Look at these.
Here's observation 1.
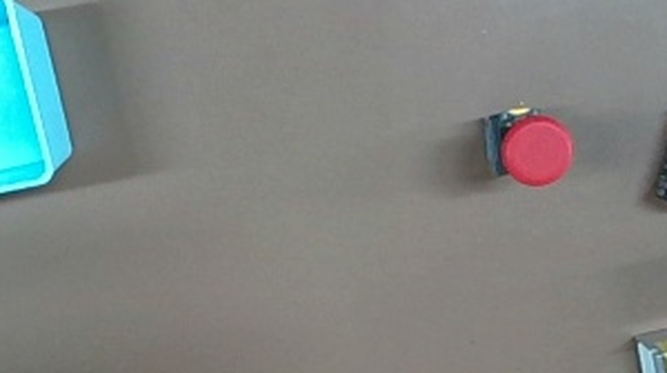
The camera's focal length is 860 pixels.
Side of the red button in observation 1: right.
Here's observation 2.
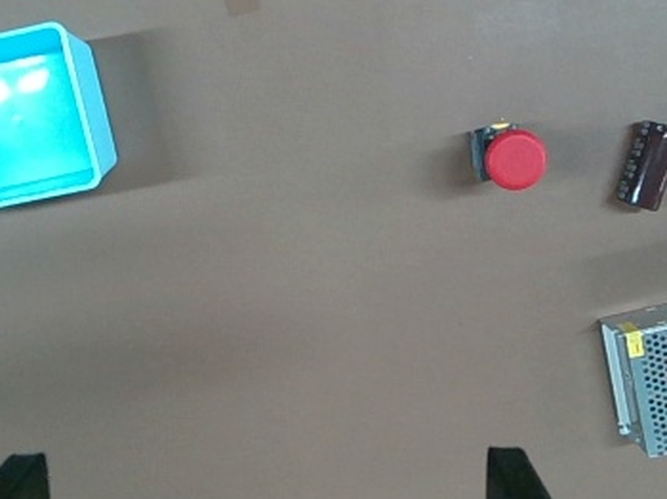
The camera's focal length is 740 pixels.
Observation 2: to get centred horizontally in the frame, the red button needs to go left.
